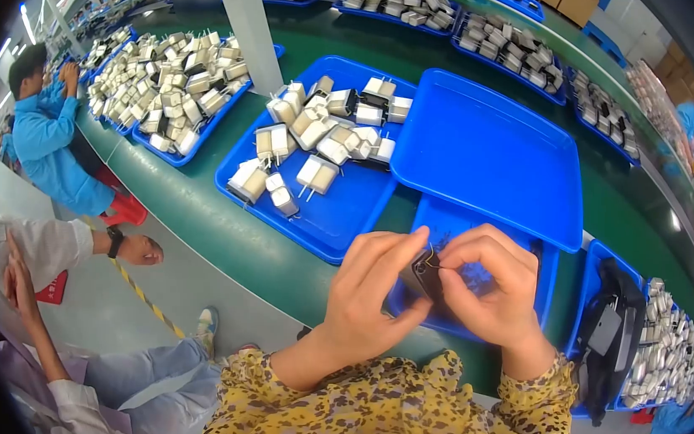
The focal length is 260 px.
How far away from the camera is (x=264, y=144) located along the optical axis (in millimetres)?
346

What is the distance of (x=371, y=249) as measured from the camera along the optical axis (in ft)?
0.65

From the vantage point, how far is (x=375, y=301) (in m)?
0.18

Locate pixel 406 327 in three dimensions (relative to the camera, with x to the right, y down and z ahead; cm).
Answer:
(5.0, 9.5, 20.3)

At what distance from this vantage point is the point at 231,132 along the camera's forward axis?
43.8 centimetres

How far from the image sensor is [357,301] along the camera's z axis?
0.18 metres

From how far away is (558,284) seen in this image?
0.950 feet

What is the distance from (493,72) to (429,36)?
222mm

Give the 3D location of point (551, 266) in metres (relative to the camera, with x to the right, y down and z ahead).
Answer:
(0.316, 0.080, 0.302)

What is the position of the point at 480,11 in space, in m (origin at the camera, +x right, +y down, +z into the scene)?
(0.565, -0.896, 0.738)

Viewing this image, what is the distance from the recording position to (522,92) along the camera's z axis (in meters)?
0.53

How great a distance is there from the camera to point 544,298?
0.954ft

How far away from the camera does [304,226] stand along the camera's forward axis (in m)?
0.36

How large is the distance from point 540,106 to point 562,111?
11.5 centimetres
